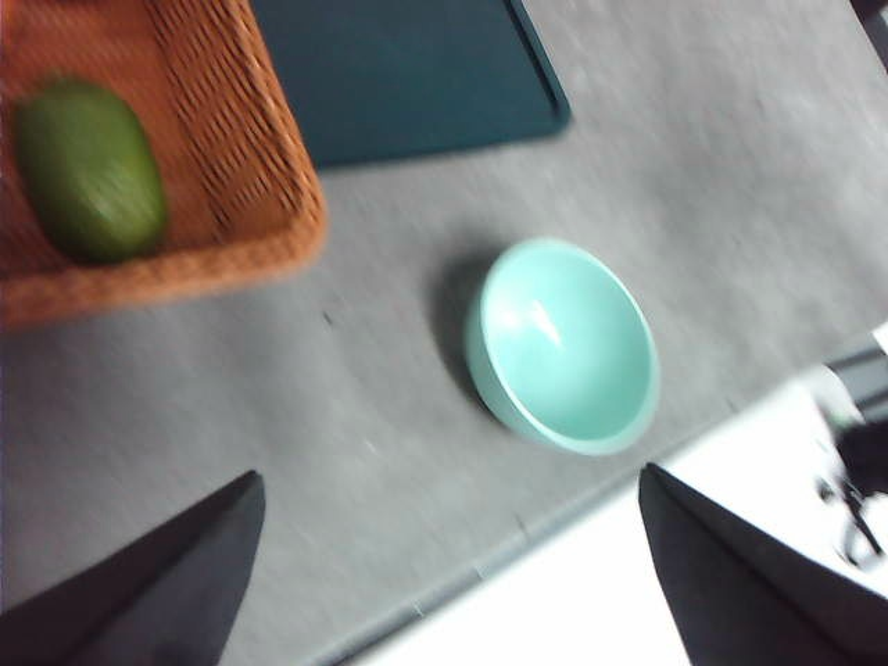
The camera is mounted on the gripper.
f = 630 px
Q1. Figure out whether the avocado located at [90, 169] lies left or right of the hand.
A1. Left

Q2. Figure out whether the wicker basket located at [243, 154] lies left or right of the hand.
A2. Left

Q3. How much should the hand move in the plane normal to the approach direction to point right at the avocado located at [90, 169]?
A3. 14.2 centimeters to the left / 4.4 centimeters up

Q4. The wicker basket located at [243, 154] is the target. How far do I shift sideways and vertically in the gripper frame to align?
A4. 10.2 centimeters to the left / 4.5 centimeters up

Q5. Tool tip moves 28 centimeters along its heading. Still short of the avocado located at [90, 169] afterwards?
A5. No

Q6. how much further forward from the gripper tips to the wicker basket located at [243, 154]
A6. Approximately 21.0 centimeters

